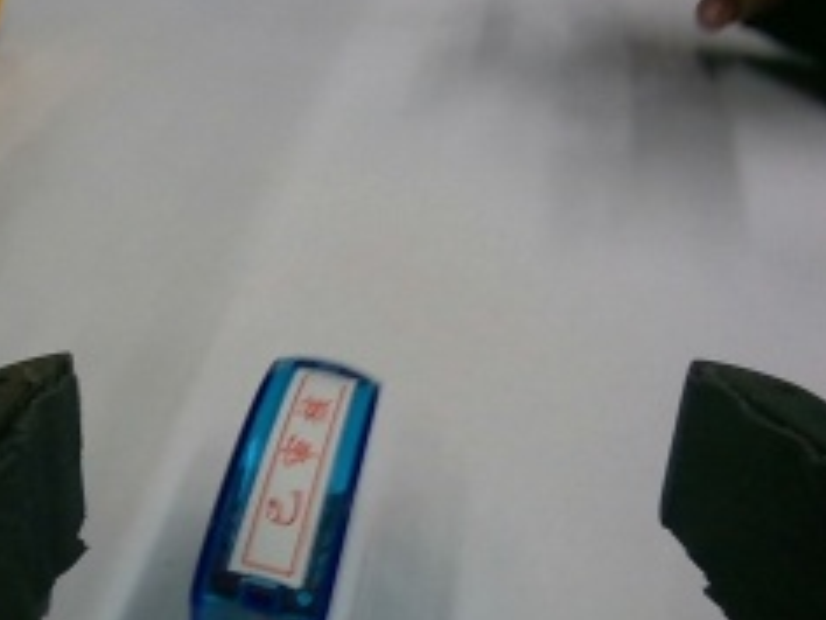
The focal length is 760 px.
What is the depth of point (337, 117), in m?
0.288
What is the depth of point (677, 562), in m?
0.174
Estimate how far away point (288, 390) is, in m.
0.122
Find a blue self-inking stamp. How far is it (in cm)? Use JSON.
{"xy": [281, 516], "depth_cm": 10.7}
